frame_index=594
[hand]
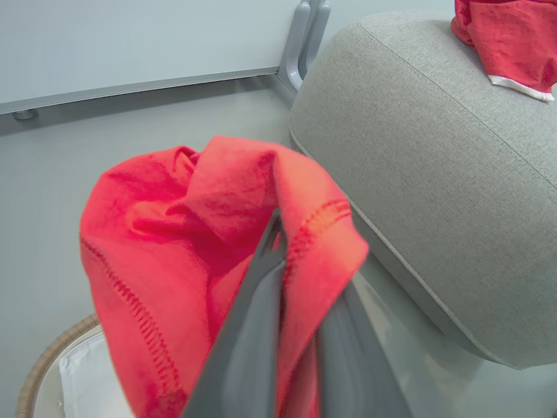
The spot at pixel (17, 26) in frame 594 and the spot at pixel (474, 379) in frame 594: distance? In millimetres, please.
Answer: approximately 904 mm
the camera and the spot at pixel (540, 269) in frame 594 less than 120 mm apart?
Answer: no
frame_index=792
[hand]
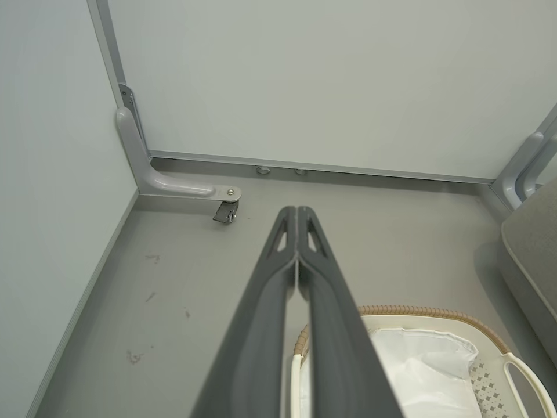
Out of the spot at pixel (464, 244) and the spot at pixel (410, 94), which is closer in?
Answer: the spot at pixel (410, 94)
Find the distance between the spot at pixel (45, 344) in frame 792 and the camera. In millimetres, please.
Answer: approximately 344 mm
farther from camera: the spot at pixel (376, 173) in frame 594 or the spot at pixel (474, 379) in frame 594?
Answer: the spot at pixel (474, 379) in frame 594
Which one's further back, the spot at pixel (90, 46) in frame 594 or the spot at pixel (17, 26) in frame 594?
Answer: the spot at pixel (90, 46) in frame 594
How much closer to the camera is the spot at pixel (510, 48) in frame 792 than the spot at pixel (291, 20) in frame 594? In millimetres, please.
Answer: 118 mm
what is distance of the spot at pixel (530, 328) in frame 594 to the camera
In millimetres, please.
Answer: approximately 329 mm
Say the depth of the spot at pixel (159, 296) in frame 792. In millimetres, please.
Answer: approximately 520 mm
